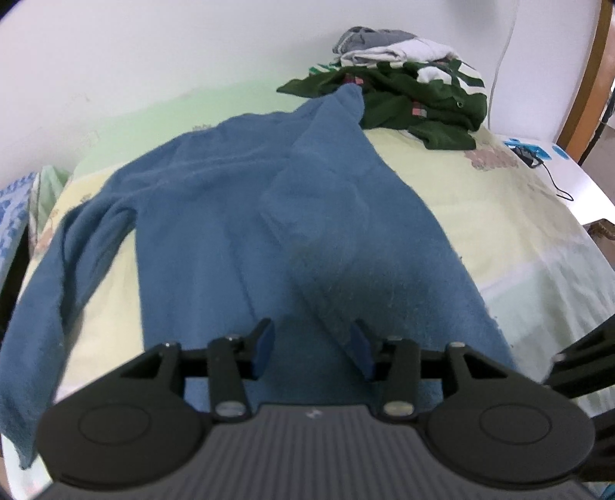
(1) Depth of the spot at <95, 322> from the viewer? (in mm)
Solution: 187
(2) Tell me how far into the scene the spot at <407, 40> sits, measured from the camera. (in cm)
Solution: 39.6
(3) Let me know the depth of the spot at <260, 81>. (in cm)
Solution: 51.8
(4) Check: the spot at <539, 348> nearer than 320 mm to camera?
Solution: Yes.
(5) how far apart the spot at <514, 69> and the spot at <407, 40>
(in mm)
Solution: 509
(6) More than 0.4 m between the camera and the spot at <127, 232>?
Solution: No.
